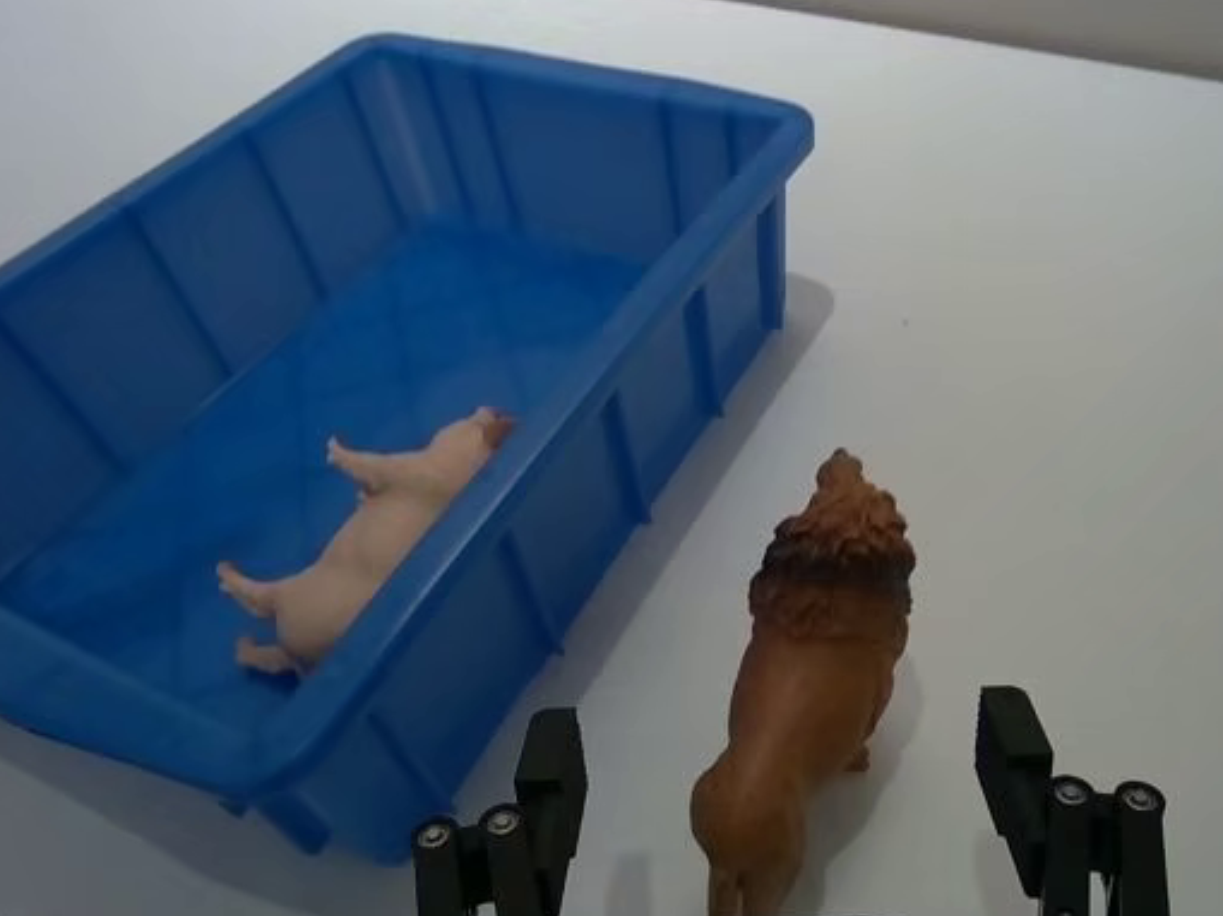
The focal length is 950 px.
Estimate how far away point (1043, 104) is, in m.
0.426
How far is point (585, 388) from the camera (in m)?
0.212
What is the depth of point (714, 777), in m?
0.175
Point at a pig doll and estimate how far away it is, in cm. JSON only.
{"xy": [407, 489], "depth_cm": 24.3}
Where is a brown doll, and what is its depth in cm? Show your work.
Location: (830, 597)
Edge pixels: (737, 677), (878, 716)
Apparent span = √((878 - 737)² + (716 - 677)²) = 146 px
True span ≈ 3.0 cm
Distance from the camera = focal length · true span / apparent span = 950 · 3.0 / 146 = 19.5 cm
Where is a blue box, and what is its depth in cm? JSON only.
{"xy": [438, 229], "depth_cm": 37.1}
